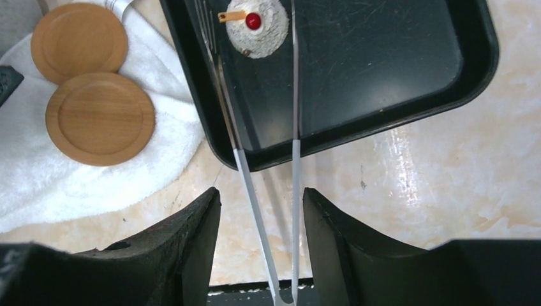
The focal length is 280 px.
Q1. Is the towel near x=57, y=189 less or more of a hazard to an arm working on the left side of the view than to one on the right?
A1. more

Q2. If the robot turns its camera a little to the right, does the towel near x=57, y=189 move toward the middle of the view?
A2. no

